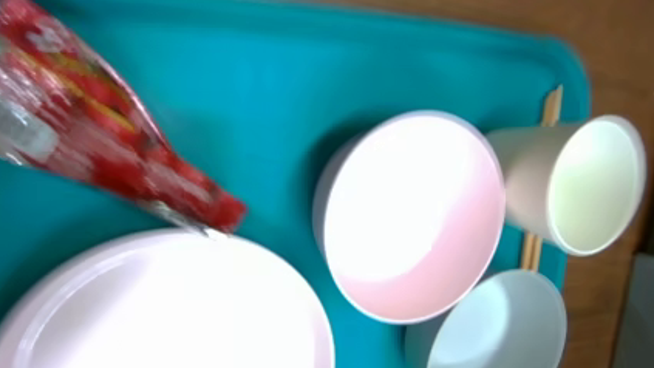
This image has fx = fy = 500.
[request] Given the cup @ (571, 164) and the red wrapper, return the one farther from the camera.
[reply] the cup
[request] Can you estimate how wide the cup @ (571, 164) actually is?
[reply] about 8.1 cm
